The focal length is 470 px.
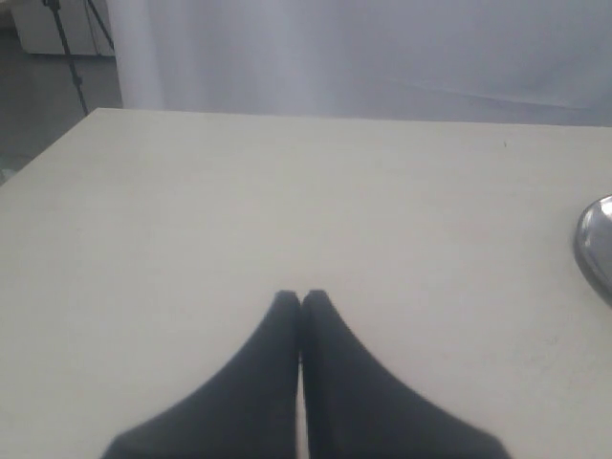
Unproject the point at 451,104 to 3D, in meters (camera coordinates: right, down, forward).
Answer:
(0.293, -0.205, 0.938)

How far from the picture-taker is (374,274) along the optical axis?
392 millimetres

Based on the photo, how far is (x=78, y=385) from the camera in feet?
1.012

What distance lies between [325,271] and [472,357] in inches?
5.15

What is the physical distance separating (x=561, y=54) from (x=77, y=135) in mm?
821

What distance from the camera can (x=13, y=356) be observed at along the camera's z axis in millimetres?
328

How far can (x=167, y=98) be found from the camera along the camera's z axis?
880 mm

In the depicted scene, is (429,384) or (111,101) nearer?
(429,384)

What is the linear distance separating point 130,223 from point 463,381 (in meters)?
0.323

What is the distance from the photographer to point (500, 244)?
16.74 inches

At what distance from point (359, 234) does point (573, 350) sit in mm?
188

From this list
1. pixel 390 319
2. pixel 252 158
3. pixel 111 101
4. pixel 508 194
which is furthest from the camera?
pixel 111 101

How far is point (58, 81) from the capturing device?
3.028 metres

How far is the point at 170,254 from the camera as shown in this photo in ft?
1.362

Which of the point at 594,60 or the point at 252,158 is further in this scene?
the point at 594,60

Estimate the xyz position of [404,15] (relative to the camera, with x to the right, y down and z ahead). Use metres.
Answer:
(0.179, -0.342, 0.841)

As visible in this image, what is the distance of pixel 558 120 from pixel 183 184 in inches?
30.15

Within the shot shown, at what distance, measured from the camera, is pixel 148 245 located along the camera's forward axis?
42.7cm

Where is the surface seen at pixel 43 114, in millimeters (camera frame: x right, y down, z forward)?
(-1450, -523, 2645)

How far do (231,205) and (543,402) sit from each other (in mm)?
314

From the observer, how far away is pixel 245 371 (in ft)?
0.264

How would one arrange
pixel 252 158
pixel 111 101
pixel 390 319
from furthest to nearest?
pixel 111 101, pixel 252 158, pixel 390 319

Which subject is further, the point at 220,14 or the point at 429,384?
the point at 220,14
